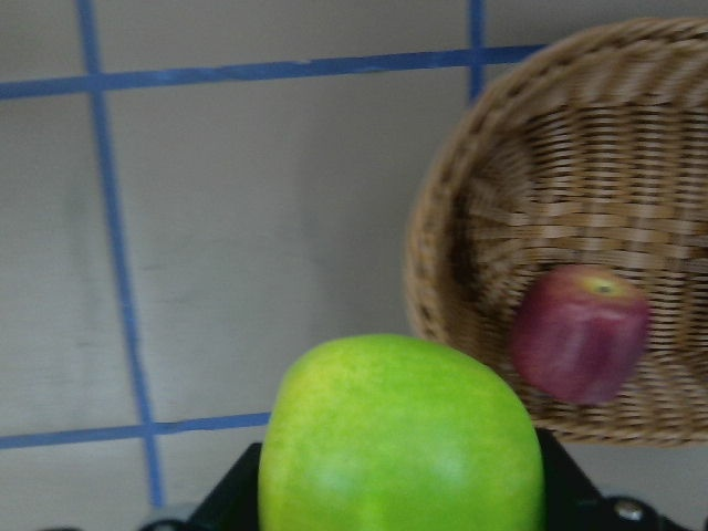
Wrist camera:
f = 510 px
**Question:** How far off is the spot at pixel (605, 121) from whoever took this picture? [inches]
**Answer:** 13.1

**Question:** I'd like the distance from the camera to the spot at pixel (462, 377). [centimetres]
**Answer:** 13.7

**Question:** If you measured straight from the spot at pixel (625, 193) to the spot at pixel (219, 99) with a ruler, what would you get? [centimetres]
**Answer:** 27.0

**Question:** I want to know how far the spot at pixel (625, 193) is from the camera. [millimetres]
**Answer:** 342

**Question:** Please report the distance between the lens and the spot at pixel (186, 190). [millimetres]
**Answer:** 330

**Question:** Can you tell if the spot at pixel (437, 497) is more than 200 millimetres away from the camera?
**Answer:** no

